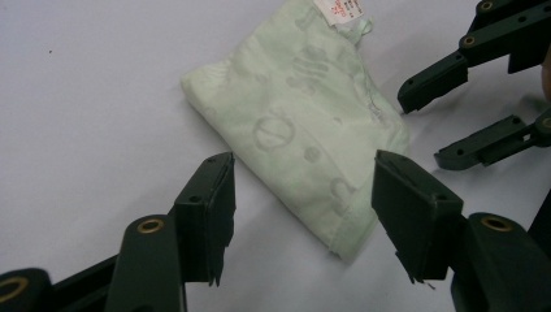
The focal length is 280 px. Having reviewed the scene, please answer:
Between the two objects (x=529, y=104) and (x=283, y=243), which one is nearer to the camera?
(x=283, y=243)

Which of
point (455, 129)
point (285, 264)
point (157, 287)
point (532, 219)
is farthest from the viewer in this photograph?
point (455, 129)

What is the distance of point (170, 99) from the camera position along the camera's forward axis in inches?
6.90

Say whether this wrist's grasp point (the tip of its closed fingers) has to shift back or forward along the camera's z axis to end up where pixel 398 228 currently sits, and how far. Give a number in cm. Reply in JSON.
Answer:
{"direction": "back", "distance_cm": 3.1}

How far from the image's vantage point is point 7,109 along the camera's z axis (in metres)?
0.16

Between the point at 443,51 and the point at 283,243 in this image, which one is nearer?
the point at 283,243

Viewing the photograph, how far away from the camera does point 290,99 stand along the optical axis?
0.507 feet

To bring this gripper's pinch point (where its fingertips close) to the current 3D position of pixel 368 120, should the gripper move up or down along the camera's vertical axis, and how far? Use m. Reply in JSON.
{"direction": "up", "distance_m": 0.027}

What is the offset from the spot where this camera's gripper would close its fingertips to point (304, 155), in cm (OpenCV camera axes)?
(0.4, -0.8, 2.3)

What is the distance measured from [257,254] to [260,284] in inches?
0.50

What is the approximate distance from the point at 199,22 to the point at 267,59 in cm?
9.2

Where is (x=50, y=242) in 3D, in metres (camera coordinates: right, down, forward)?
(-0.100, 0.038, 0.124)

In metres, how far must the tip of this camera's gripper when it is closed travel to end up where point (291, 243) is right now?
0.04

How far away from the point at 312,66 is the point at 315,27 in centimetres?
2.7

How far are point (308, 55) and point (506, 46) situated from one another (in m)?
0.11

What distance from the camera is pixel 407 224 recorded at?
77 millimetres

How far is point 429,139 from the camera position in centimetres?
17.6

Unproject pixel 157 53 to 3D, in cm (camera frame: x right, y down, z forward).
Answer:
(-8.3, -7.2, 19.7)

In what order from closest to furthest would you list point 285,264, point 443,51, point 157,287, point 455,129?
1. point 157,287
2. point 285,264
3. point 455,129
4. point 443,51

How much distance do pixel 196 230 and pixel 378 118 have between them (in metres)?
0.12

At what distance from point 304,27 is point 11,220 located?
0.588 feet

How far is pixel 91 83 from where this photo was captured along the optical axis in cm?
17.6

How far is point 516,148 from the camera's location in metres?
0.14

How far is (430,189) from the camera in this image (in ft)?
0.24

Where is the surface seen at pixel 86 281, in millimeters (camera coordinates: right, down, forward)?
(-41, 27, 60)

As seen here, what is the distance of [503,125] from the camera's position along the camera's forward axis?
136 mm
